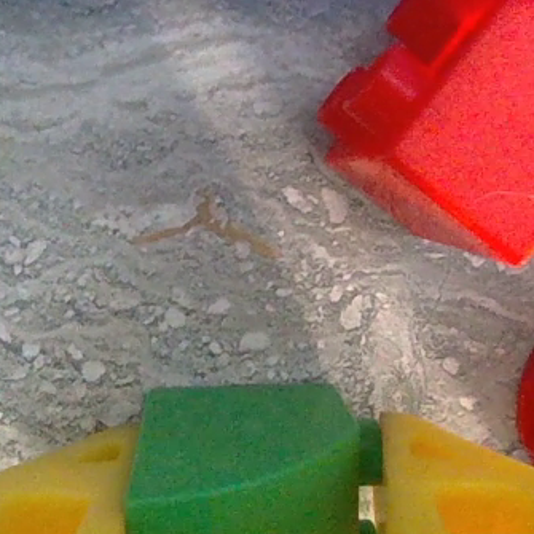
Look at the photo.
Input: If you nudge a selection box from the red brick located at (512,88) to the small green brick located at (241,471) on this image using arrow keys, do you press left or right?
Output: Left.
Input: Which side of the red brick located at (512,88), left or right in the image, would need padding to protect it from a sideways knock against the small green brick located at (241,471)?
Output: Left.
